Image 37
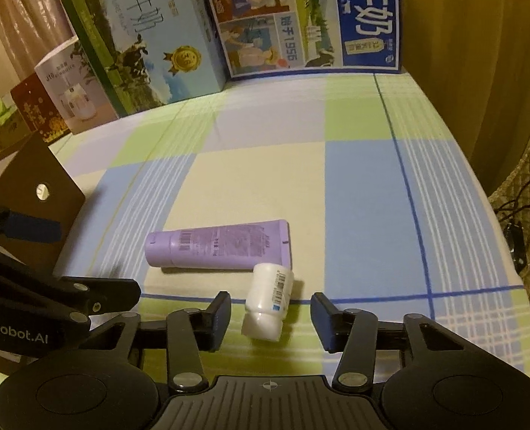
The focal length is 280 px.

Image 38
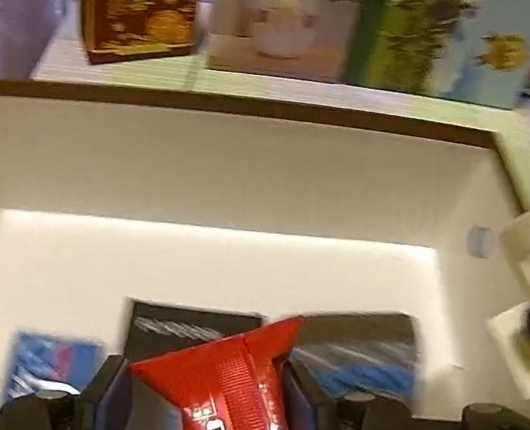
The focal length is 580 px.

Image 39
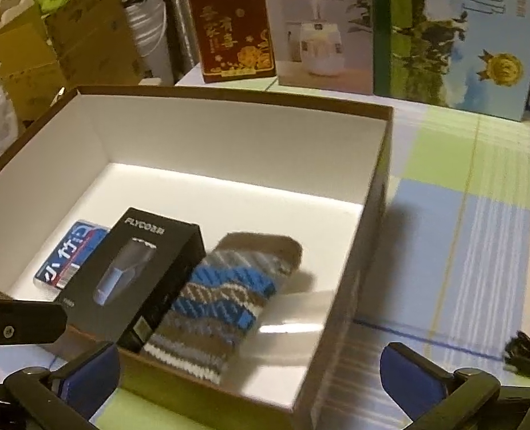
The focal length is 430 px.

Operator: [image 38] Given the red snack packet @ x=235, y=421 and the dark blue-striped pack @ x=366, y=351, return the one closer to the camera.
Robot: red snack packet
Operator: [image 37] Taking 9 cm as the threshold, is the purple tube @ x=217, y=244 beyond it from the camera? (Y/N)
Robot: Y
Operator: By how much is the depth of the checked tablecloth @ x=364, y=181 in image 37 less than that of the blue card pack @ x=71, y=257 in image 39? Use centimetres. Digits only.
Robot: 12.8
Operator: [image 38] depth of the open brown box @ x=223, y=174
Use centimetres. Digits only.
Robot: 36.6
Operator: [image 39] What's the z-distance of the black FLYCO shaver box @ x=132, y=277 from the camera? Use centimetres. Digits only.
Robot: 32.6
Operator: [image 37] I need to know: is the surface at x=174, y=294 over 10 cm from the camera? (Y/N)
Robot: Y
